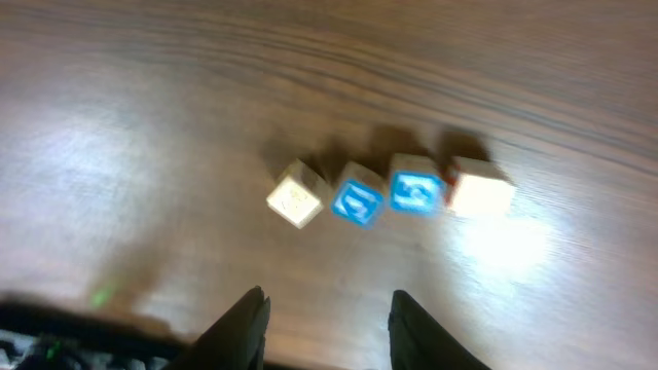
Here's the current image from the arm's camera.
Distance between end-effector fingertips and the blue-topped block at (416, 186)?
0.146 m from the fingertips.
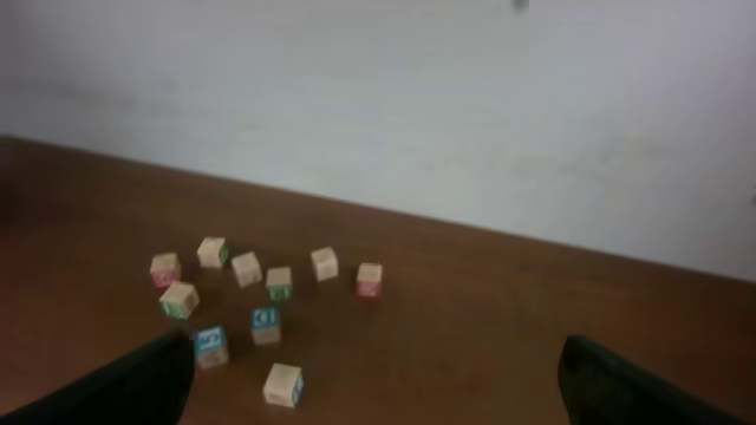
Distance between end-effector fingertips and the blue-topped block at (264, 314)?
0.395 m from the fingertips.
